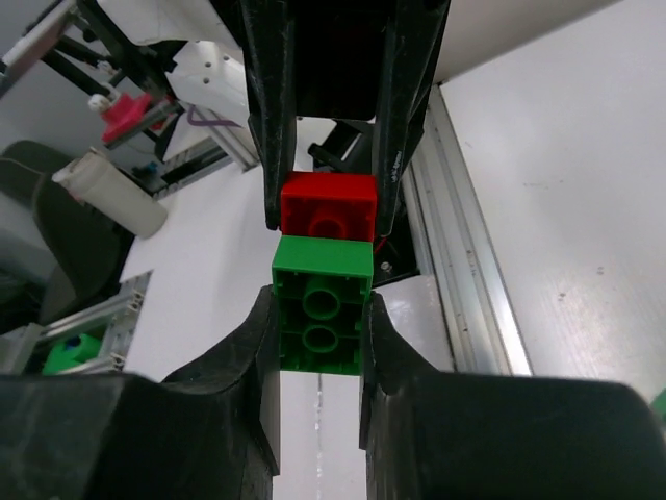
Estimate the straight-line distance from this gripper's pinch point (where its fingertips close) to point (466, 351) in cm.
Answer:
29.5

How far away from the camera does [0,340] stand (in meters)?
0.79

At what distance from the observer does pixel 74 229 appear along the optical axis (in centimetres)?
155.1

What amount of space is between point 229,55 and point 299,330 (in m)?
0.42

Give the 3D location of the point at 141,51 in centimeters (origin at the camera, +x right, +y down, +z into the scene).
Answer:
(-21.5, -20.9, 43.2)

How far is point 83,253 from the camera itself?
1.56 m

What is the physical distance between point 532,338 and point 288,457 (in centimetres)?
27.3

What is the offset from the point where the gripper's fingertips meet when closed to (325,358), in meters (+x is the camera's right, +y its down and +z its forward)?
(-0.001, 0.023, 0.005)

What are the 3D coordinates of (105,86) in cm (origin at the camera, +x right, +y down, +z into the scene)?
(-76.1, -51.5, 129.9)

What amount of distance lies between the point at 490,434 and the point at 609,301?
1.281ft

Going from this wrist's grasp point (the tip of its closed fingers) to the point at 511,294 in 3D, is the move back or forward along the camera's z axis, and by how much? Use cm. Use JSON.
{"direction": "forward", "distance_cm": 25.5}

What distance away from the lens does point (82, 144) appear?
255.4cm

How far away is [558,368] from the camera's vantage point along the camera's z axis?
1.143 ft

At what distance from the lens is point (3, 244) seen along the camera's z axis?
2.46m

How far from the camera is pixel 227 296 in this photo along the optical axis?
616mm

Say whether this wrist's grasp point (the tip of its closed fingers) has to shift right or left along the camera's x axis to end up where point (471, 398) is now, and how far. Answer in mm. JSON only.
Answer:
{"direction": "right", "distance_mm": 19}

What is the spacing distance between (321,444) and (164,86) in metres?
0.42

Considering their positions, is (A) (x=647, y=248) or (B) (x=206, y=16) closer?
(B) (x=206, y=16)

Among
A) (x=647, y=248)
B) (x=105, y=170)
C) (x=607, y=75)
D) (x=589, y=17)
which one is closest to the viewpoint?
(x=647, y=248)

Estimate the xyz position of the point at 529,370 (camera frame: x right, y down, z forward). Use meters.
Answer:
(0.166, 0.109, 0.359)

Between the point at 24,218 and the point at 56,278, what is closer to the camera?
the point at 56,278

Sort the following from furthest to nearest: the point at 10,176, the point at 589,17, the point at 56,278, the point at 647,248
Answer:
the point at 10,176
the point at 56,278
the point at 589,17
the point at 647,248

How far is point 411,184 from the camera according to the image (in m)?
0.56

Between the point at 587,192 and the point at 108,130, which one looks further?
the point at 108,130

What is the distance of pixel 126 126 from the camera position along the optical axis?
1254mm

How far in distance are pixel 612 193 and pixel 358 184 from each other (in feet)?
1.24

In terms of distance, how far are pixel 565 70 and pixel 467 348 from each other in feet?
1.30
